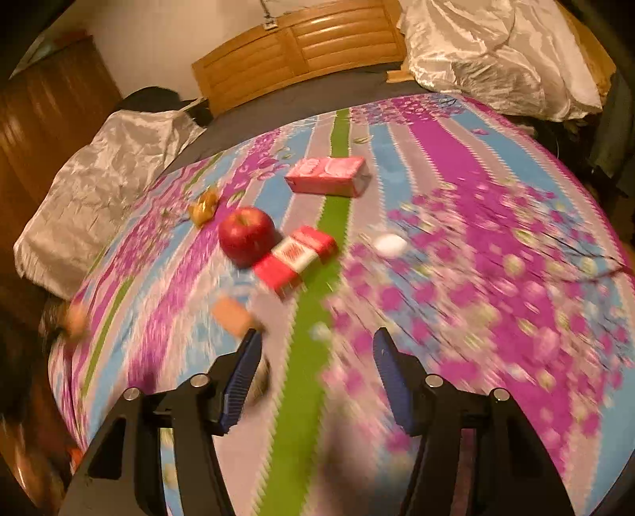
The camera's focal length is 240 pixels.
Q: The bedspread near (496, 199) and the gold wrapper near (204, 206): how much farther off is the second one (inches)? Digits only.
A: 7.9
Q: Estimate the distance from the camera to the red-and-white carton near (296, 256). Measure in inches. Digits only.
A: 10.6
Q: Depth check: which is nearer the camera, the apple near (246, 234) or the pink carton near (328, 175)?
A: apple
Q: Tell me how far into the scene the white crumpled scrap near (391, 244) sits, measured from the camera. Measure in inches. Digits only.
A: 10.1
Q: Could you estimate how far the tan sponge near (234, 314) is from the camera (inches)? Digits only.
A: 8.9
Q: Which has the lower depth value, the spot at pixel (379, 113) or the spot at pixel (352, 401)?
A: spot at pixel (352, 401)
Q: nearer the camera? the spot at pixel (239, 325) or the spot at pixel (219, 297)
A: spot at pixel (239, 325)
